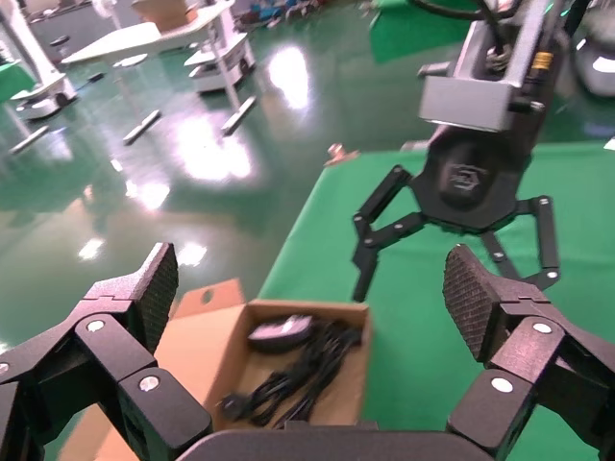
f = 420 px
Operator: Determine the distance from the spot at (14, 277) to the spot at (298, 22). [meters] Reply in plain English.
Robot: Measured point to point, the spot at (14, 277) and the spot at (298, 22) are 3.66 m apart.
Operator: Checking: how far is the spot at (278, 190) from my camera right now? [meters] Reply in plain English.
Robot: The spot at (278, 190) lies at roughly 2.16 m from the camera.
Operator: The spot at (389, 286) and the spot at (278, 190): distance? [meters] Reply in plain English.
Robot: Going straight from the spot at (389, 286) to the spot at (278, 190) covers 1.59 m.
